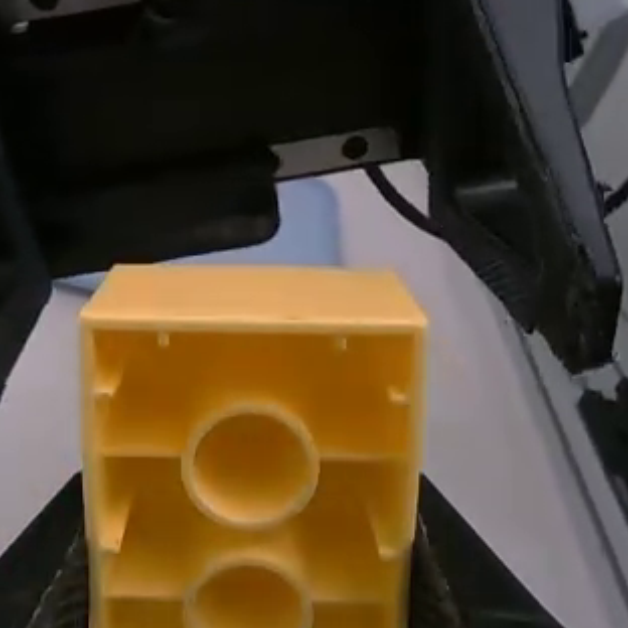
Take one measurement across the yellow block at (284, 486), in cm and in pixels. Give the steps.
Physical size ~ 3.1 cm
Edges: (85, 486), (417, 486)
Size in pixels = 417 - 85 = 332 px
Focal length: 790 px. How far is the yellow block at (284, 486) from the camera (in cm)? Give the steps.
Distance = focal length * physical size / size in pixels = 790 * 3.1 / 332 = 7.4 cm
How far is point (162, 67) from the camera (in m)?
0.15
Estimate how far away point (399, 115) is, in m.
0.16
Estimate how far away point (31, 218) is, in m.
0.16
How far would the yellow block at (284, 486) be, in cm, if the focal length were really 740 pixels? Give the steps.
Distance = focal length * physical size / size in pixels = 740 * 3.1 / 332 = 6.9 cm
